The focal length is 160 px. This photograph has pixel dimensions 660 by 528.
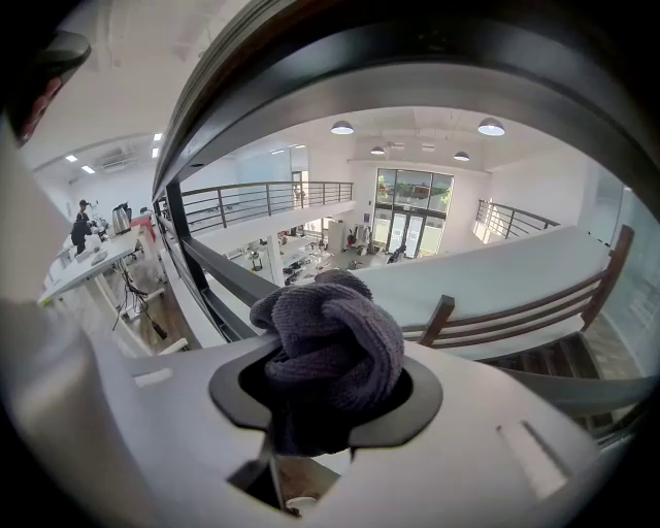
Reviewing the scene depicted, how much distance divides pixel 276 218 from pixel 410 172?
17.763ft

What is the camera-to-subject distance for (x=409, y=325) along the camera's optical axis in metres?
1.561

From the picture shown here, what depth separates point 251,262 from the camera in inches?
262.58

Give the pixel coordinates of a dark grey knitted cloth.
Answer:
(330, 345)

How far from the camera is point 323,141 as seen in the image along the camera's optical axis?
4299 mm

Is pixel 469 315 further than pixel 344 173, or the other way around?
pixel 344 173

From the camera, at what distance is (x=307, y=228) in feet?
30.109

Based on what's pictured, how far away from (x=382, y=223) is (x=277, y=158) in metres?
5.087

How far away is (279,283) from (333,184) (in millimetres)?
3967

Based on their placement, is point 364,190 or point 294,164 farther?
point 364,190

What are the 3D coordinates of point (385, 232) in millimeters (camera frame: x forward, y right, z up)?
(6930, 2635, 1270)

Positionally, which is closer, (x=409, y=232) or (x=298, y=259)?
(x=298, y=259)

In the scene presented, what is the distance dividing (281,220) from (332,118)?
3.735 meters

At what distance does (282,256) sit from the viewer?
170.69 inches

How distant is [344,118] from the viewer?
3884mm

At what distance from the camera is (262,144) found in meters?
4.784

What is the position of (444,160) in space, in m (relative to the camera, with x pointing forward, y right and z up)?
(4.079, 4.005, 3.419)

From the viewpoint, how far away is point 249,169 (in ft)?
19.142
